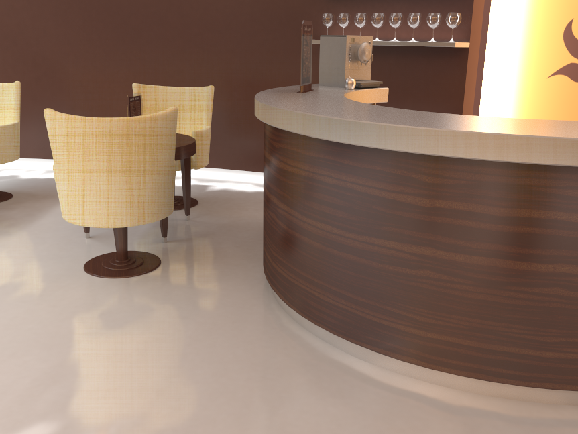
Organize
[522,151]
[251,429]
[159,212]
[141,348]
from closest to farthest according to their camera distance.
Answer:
[522,151]
[251,429]
[141,348]
[159,212]

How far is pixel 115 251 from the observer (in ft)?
13.4

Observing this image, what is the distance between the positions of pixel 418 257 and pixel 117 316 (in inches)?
64.1

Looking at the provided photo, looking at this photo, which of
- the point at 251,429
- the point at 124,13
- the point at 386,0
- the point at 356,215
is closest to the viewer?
the point at 251,429

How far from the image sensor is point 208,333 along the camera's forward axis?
116 inches

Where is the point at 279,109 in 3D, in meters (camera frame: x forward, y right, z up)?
(2.78, -0.05, 0.50)

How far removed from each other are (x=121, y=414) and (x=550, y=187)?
1.83 m

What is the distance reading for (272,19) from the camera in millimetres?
5631

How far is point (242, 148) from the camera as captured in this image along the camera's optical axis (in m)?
6.10

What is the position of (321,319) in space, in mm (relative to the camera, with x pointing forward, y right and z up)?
(2827, 155, -489)

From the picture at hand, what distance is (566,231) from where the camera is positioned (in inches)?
85.6

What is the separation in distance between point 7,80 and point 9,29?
525 mm

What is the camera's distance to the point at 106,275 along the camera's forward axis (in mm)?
3633

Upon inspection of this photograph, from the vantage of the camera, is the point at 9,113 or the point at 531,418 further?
the point at 9,113

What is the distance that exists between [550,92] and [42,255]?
4249mm

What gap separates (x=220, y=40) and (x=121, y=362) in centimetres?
398

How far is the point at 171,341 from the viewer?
2.88 meters

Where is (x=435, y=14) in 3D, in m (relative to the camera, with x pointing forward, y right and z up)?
(4.70, 1.16, 1.60)

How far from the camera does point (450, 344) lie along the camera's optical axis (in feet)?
7.96

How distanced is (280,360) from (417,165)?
42.9 inches

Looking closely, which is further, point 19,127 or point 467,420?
point 19,127

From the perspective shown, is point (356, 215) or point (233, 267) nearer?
point (356, 215)

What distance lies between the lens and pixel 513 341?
2334mm
